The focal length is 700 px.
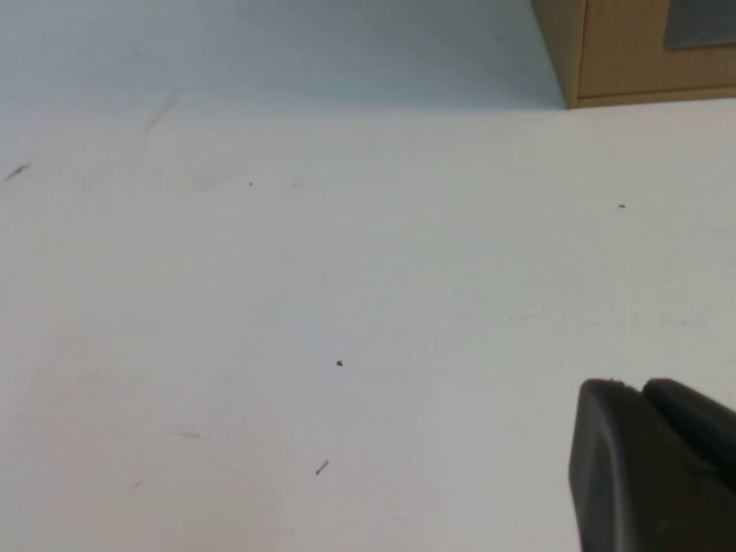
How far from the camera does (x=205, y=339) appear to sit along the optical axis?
28.9cm

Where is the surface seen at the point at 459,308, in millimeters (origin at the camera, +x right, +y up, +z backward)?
(36, -11, -286)

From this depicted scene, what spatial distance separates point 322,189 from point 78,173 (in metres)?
0.144

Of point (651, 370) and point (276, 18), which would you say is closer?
point (651, 370)

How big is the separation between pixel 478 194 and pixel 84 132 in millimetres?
246

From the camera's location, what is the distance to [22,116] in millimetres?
450

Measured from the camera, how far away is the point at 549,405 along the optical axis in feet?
0.818

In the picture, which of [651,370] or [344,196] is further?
[344,196]

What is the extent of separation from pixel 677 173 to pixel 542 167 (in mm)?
62

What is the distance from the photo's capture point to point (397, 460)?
24.0cm

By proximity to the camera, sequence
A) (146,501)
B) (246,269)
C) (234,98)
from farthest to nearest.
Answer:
(234,98) → (246,269) → (146,501)

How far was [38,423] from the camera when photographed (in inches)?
10.52

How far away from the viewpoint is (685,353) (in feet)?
0.849

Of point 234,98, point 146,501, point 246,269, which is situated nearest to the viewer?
point 146,501

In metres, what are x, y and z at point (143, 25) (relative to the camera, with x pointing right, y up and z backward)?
(-0.173, 0.195, -0.536)

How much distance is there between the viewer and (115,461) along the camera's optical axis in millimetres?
251

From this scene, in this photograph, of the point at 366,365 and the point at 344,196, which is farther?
the point at 344,196

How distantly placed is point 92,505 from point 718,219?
0.276 meters

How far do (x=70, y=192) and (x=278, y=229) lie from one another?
0.419 ft

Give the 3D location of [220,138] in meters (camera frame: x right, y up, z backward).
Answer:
(-0.087, 0.083, -0.404)

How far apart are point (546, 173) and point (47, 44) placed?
0.397 m

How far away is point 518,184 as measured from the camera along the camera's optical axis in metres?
0.342

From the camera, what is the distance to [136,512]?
0.773 ft
